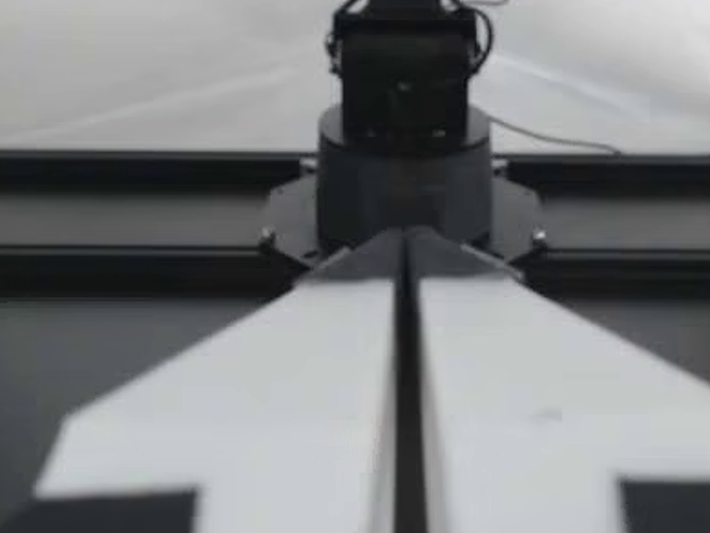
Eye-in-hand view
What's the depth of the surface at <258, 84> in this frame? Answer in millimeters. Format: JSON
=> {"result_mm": 951}
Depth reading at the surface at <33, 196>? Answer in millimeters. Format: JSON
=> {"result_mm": 906}
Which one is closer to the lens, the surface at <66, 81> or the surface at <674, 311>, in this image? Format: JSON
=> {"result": "surface at <674, 311>"}
